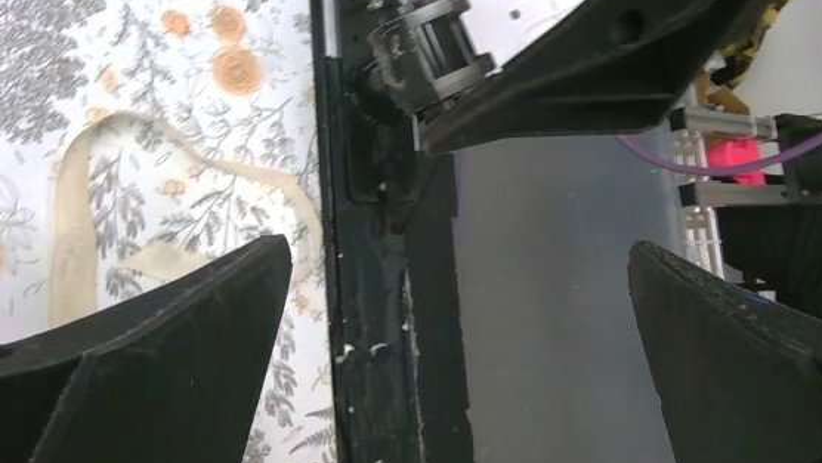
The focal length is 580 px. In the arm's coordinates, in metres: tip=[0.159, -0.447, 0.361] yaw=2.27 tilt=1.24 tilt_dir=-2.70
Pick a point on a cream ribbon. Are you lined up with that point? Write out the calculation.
Cream ribbon: pixel (74, 278)
Where the gripper would land if lowered straight down: (186, 308)
Error right in the image ≈ -0.071 m
Error up in the image ≈ 0.017 m
Image right, in the arm's axes = (cos(yaw), sin(yaw)) = (cos(2.27), sin(2.27)) = (-0.644, 0.765)
Image up, in the arm's axes = (-sin(yaw), cos(yaw)) = (-0.765, -0.644)
Move = error right × image right + error up × image up = -0.071 × (-0.644, 0.765) + 0.017 × (-0.765, -0.644) = (0.033, -0.065) m
New position = tip + move = (0.159, -0.447) + (0.033, -0.065) = (0.192, -0.512) m
Distance to move = √(0.033² + (-0.065)²) = 0.073 m
Lined up (within 0.02 m)? 0.073 ≥ 0.02, so no
